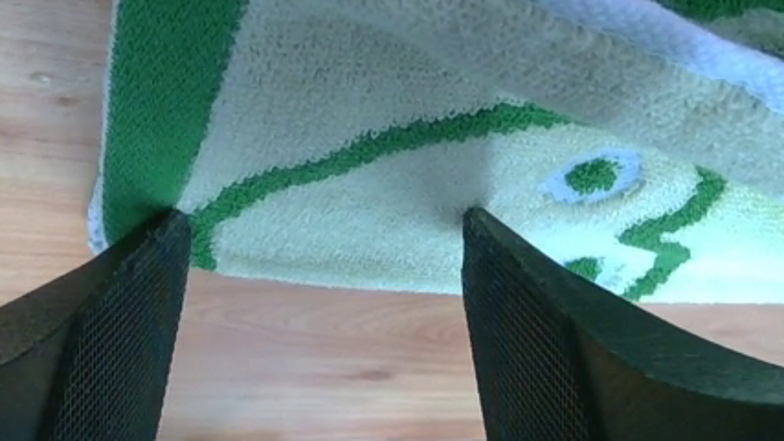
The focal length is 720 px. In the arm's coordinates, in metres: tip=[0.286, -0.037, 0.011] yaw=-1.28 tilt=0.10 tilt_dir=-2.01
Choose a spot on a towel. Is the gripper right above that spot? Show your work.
Towel: pixel (500, 67)
Spot straight below the gripper: (322, 214)
Gap right in the image ≈ 0.024 m
Gap up in the image ≈ 0.059 m
Image right, in the arm's axes = (cos(yaw), sin(yaw)) = (cos(-1.28), sin(-1.28)) = (0.287, -0.958)
Image up, in the arm's axes = (-sin(yaw), cos(yaw)) = (0.958, 0.287)
Move = gap right · image right + gap up · image up = 0.024 · (0.287, -0.958) + 0.059 · (0.958, 0.287) = (0.063, -0.006) m
Target = tip + move = (0.286, -0.037) + (0.063, -0.006) = (0.349, -0.043) m
Distance to move = √(0.063² + (-0.006)²) = 0.063 m
Lined up (within 0.02 m)? 0.063 ≥ 0.02, so no
